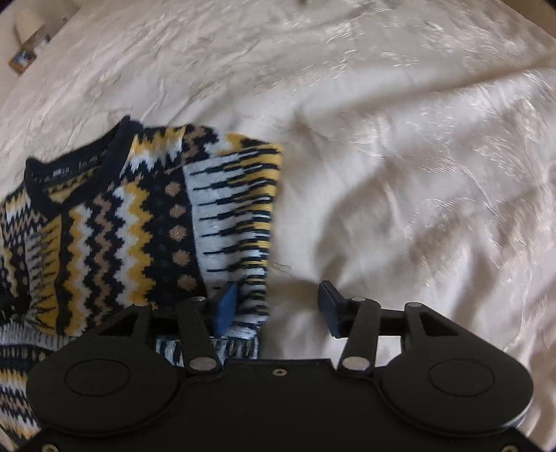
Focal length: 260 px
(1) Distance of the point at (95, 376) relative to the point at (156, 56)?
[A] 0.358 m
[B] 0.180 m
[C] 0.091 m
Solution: A
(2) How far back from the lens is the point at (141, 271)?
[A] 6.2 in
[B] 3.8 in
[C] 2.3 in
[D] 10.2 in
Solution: A
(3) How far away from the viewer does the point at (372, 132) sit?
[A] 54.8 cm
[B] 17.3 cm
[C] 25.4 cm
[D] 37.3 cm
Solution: B
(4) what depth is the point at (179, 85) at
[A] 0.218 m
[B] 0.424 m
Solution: A
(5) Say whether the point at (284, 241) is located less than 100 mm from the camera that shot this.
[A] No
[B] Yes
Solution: A
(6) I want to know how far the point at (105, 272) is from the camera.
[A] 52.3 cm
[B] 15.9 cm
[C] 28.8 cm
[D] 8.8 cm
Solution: B
